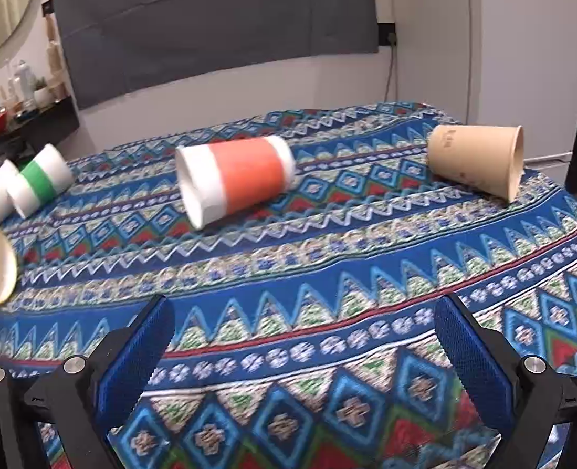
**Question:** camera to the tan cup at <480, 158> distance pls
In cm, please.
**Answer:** 23.9 cm.

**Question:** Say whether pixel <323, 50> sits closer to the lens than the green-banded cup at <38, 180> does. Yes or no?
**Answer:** No.

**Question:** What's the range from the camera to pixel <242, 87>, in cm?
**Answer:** 104.2 cm.

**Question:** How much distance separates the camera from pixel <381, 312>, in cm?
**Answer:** 18.5 cm.

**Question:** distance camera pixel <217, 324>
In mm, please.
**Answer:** 195 mm.

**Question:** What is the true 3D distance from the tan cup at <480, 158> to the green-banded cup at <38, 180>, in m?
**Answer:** 0.510 m.

